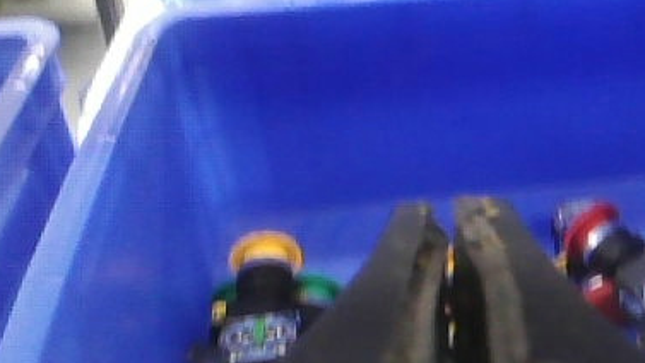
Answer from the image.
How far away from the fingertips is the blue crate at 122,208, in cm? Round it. It measures 29 centimeters.
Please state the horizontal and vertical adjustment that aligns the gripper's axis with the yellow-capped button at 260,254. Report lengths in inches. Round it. Move the gripper 4 inches to the left and 7 inches down.
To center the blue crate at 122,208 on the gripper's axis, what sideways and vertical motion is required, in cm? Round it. Aligning the claw with the blue crate at 122,208 in gripper coordinates takes 14 centimeters to the left and 11 centimeters down.
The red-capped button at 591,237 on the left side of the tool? no
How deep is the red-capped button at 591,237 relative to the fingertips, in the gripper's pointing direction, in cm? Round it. Close to 30 centimeters.
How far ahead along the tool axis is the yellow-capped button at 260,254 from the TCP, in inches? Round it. 11 inches or so.
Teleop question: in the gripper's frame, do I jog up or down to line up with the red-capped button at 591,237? In the tool frame, the vertical direction toward the red-capped button at 591,237 is down.
